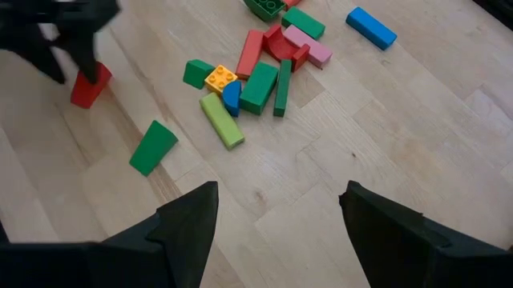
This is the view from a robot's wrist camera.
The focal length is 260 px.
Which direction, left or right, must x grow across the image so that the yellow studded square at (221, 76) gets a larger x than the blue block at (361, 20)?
Left
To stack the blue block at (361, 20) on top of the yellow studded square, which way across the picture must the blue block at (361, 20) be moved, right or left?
Left
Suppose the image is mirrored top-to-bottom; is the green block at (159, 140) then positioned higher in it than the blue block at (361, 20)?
Yes
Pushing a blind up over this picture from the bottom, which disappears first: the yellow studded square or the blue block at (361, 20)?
The yellow studded square
